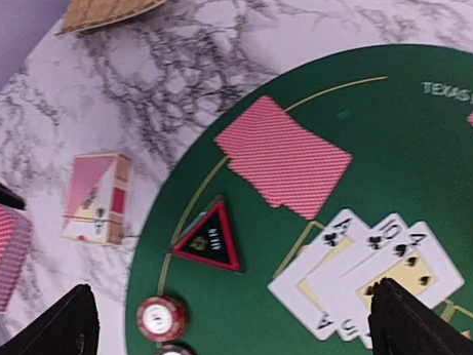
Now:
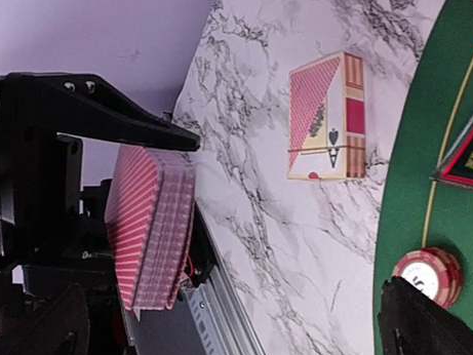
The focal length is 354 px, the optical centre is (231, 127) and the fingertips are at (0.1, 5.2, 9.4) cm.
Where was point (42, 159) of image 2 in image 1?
out of view
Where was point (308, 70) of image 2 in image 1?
[89, 158]
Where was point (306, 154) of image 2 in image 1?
[77, 221]
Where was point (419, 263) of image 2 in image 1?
[157, 305]
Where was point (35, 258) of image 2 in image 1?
out of view
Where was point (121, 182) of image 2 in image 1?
out of view
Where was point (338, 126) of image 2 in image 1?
[105, 205]
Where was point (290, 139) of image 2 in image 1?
[66, 207]
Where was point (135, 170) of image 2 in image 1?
out of view
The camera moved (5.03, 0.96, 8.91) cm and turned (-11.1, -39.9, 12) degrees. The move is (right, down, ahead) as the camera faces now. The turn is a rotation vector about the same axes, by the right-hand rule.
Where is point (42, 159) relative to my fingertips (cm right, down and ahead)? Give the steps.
In image 1: out of view, so can't triangulate
Depth by eye ~ 15.5 cm
Right of the camera ~ -9.2 cm
Down from the camera ~ 1.5 cm
From the fingertips = (right, down, depth) - fingertips = (-9.2, 1.5, 15.5) - (0.1, 5.2, 9.4) = (-9.3, -3.7, 6.1) cm
Between the fingers? no
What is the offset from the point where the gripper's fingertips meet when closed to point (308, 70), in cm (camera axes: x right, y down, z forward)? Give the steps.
In image 1: (89, 158)
Lens distortion: too large to triangulate
Depth by eye ~ 27.2 cm
Right of the camera = (x - centre x) * depth / focal length = (308 - 231) * 27.2 / 354 = 5.9 cm
Down from the camera = (y - centre y) * depth / focal length = (70 - 127) * 27.2 / 354 = -4.4 cm
From the fingertips = (right, down, depth) - fingertips = (5.9, -4.4, 27.2) - (0.1, 5.2, 9.4) = (5.8, -9.6, 17.8) cm
Between the fingers? no
